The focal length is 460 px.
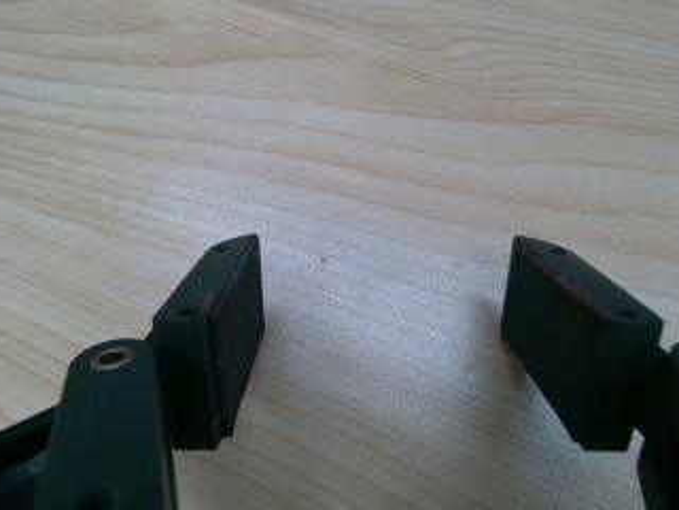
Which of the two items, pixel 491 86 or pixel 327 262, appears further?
pixel 491 86

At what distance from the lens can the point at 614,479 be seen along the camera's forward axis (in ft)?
0.313

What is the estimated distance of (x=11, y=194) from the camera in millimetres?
133

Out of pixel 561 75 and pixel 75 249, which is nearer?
pixel 75 249

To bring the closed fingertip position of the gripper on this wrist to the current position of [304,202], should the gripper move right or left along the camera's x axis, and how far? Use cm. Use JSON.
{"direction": "left", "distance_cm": 2.0}

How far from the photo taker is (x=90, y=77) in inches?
6.06

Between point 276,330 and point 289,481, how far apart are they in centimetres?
3.4

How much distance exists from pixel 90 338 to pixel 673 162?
168mm

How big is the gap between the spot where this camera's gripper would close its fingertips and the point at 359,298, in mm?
8

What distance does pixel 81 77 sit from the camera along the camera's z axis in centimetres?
15.4

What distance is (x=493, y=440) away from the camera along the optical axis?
0.327 feet

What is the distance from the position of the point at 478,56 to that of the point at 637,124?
0.055 m

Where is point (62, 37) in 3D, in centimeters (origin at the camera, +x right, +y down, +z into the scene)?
(-9.8, -7.7, 16.3)

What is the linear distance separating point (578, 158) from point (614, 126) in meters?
0.019

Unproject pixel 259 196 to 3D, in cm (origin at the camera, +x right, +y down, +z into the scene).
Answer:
(-2.2, -1.6, 13.0)

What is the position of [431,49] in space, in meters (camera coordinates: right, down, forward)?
(0.032, -0.070, 0.157)

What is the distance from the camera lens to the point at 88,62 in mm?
157

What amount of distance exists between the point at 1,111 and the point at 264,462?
5.43 inches

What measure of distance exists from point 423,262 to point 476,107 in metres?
0.059

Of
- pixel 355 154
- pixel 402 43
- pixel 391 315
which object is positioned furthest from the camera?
pixel 402 43

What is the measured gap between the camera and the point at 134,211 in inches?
5.09

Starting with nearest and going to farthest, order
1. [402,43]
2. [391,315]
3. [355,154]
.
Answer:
1. [391,315]
2. [355,154]
3. [402,43]

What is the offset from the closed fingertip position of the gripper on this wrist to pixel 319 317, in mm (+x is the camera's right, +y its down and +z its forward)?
(-16, 9, 2)

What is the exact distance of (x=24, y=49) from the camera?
161mm

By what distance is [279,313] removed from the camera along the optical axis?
0.376 ft

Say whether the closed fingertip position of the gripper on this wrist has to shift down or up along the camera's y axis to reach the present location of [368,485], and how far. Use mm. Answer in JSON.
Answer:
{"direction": "down", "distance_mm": 42}

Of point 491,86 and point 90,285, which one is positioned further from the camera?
point 491,86
